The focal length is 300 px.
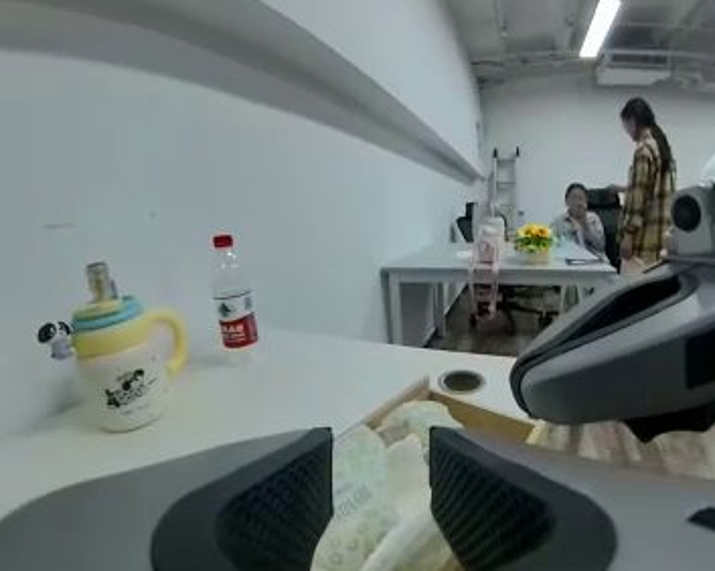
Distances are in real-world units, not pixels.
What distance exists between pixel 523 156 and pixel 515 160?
5.20 inches

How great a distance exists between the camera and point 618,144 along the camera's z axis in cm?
315.6

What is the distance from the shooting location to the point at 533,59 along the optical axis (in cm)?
299.4

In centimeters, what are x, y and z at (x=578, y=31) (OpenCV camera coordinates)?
(247.0, -296.5, 237.6)

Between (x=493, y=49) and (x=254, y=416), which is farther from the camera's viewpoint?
(x=493, y=49)

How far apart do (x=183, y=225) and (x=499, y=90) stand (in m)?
4.82

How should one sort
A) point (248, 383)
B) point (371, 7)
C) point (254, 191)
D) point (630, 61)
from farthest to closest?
point (630, 61)
point (371, 7)
point (254, 191)
point (248, 383)

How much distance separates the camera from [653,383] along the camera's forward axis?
0.232 feet

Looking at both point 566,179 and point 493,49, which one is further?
point 566,179

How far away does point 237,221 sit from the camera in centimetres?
69.8

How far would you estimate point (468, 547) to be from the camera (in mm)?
71

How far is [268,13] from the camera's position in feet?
1.72

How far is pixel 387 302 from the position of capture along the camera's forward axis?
1472mm

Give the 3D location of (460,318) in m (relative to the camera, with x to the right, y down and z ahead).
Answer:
(0.896, 0.294, 2.555)

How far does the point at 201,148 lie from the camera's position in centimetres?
59.2

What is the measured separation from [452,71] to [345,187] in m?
1.96

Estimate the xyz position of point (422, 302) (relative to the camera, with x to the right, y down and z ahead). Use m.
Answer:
(0.421, 0.113, 1.955)

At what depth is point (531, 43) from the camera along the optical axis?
288.1cm

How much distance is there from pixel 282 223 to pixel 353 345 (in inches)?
17.11

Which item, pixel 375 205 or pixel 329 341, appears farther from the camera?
pixel 375 205

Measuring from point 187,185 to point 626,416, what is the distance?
0.71 meters

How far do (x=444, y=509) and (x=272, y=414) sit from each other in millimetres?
331

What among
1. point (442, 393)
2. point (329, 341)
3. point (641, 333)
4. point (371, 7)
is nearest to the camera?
point (641, 333)
